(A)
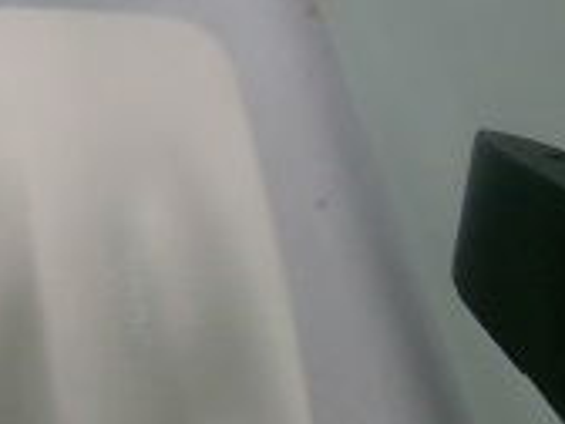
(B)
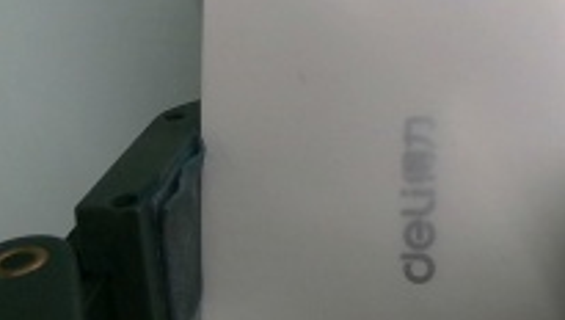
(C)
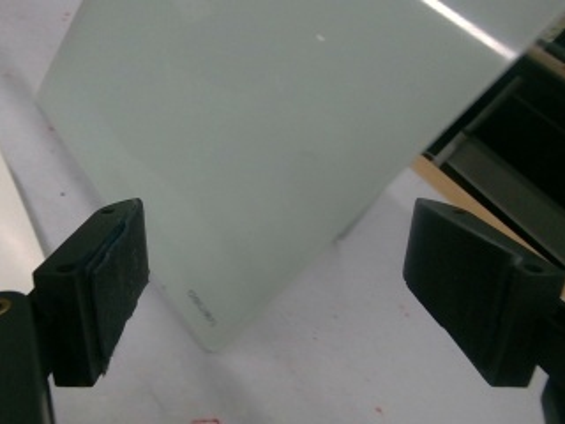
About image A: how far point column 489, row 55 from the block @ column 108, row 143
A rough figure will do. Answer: 0.09 meters
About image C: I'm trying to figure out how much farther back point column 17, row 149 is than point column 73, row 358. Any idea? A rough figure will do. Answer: 0.16 meters
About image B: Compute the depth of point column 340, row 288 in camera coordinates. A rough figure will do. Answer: 0.09 meters
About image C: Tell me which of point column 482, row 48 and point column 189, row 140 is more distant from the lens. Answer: point column 189, row 140
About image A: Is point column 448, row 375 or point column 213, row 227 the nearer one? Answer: point column 213, row 227
